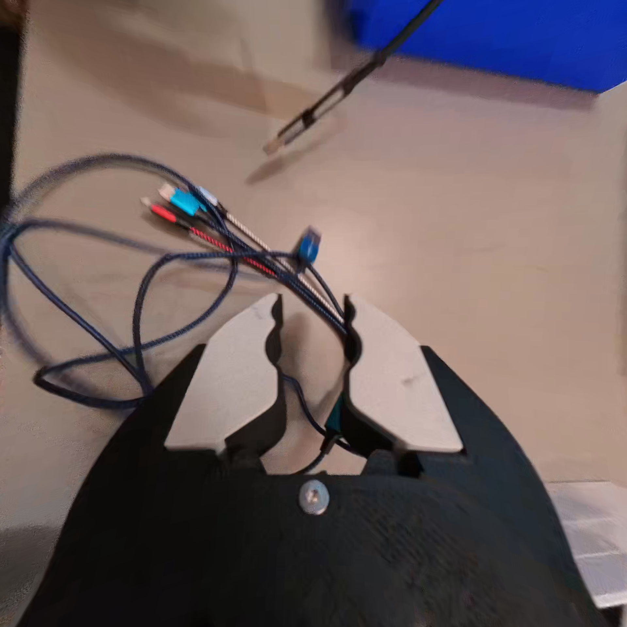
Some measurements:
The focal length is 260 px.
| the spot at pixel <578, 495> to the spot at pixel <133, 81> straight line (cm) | 46.6 |
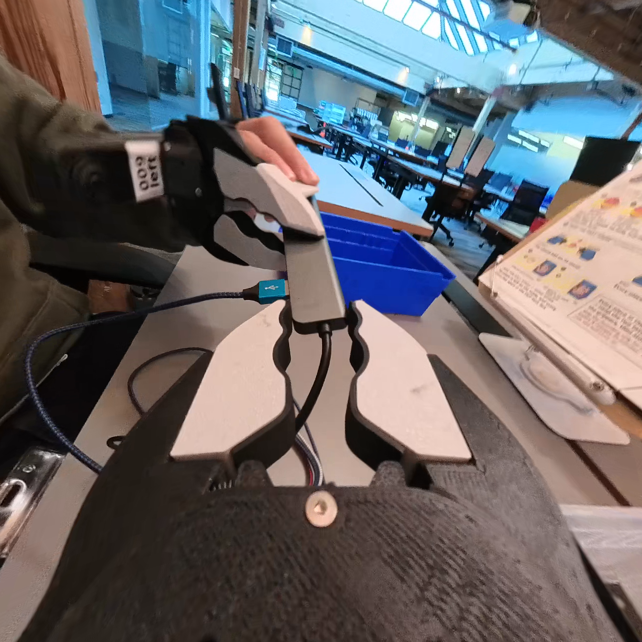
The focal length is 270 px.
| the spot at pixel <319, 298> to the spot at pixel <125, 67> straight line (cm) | 616.1 |
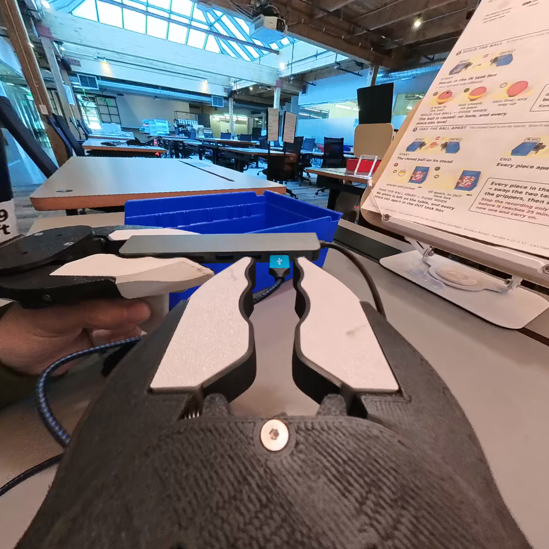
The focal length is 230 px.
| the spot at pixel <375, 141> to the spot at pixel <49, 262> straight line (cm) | 209.9 |
